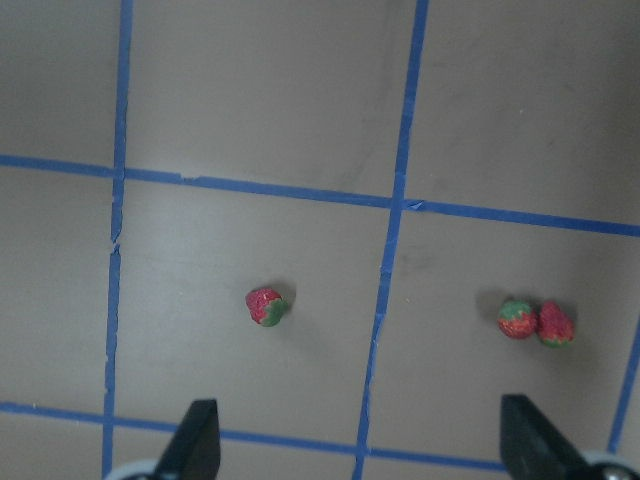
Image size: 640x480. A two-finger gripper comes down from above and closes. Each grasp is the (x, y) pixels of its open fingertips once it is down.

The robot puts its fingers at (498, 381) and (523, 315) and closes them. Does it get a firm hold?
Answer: No

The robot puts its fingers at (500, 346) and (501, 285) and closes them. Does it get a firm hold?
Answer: Yes

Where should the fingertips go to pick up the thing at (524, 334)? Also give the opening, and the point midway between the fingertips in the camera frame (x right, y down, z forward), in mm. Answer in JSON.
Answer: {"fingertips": [[490, 336], [532, 294]], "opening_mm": 52, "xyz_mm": [170, 66, 414]}

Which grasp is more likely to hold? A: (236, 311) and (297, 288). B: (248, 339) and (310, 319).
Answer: A

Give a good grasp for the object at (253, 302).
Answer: [[237, 289], [295, 313]]

